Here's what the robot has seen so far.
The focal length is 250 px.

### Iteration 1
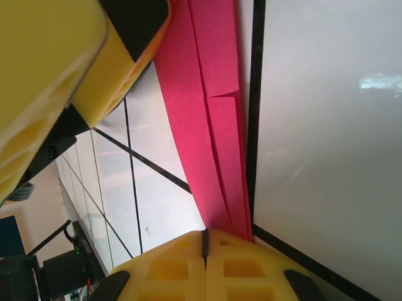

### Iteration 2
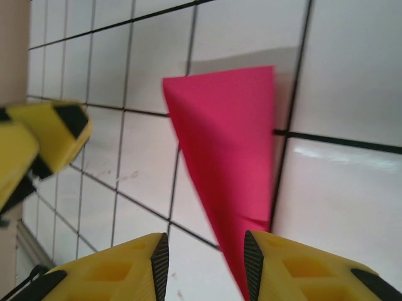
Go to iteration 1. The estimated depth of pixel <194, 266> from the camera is 2.6 inches.
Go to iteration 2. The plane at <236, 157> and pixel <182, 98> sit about 2.4 inches from each other.
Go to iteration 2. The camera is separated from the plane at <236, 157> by 6.8 inches.
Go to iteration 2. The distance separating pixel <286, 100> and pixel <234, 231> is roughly 3.9 inches.
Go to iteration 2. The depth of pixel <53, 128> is 6.9 inches.
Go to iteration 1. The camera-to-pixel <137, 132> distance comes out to 5.5 inches.
